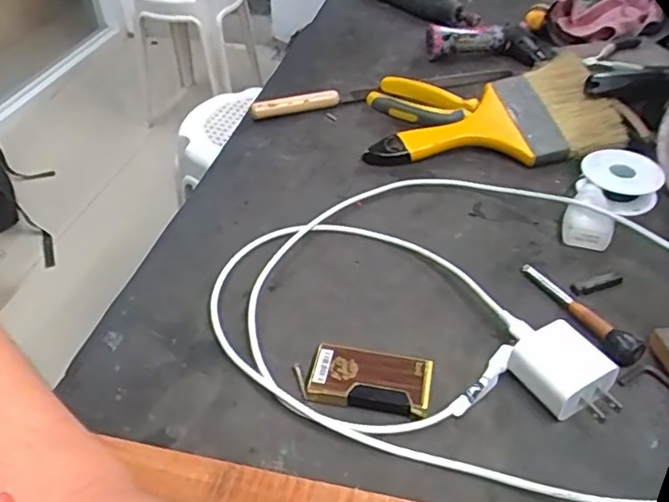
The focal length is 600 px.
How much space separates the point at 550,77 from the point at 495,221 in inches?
7.40

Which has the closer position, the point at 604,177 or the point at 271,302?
the point at 271,302

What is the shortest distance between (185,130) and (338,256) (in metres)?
0.853

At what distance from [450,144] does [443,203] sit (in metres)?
0.071

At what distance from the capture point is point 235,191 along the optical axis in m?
0.514

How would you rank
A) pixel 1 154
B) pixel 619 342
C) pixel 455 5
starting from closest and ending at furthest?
pixel 619 342 → pixel 455 5 → pixel 1 154

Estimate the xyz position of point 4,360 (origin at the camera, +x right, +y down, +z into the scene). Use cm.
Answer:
(-14.3, 4.7, 25.9)

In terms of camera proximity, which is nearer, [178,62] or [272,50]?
[178,62]

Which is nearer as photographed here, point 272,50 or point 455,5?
point 455,5

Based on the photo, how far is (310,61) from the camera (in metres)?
0.737

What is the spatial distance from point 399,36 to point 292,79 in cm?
15.6

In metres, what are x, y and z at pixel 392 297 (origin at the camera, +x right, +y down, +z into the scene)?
(0.040, 0.032, 0.414)

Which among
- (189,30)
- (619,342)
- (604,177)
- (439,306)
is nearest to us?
(619,342)

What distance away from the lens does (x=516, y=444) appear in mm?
333

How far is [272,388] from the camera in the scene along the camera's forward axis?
1.134ft

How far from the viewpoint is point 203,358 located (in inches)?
14.62

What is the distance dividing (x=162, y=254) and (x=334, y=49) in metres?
0.391

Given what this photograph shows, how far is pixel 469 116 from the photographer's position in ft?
1.816

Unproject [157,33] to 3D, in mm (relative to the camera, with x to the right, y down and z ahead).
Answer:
(-671, -825, 2272)

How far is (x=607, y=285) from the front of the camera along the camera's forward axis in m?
0.416

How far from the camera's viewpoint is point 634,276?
43.9 centimetres

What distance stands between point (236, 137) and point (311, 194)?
0.404 feet

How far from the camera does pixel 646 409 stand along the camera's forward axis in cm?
34.7
